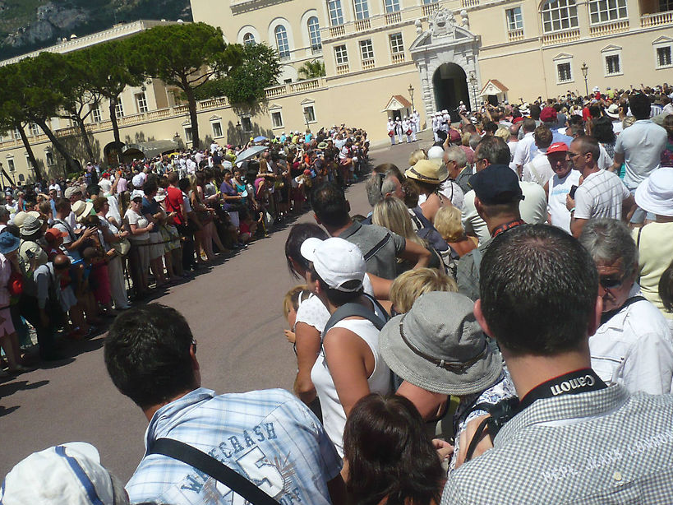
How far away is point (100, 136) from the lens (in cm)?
6522

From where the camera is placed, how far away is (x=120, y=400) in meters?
6.72

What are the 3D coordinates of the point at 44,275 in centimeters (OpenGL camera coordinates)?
(-376, -29, -834)

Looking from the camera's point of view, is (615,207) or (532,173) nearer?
(615,207)

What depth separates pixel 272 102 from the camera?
5481 cm

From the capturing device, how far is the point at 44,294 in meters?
8.30

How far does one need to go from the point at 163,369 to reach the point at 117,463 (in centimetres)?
331

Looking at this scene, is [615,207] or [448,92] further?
[448,92]

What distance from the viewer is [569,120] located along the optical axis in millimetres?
14437

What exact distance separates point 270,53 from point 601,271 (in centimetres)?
5590

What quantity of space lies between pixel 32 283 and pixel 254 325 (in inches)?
113

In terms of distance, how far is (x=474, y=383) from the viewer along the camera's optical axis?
2.81 metres

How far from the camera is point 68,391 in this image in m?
7.25

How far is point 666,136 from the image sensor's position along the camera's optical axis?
699 centimetres

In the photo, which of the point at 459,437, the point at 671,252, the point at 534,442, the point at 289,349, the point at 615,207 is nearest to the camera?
the point at 534,442

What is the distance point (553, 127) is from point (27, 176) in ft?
232

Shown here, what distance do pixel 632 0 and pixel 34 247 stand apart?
44.0 m

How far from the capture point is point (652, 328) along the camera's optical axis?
110 inches

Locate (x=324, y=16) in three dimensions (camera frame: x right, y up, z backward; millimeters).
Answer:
(-904, 18557, -50622)

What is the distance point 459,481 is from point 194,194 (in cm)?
1190

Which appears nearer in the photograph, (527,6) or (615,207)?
(615,207)

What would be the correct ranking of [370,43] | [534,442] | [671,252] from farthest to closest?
1. [370,43]
2. [671,252]
3. [534,442]

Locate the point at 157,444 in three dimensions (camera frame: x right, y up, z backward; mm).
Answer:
(-612, -655, -2219)
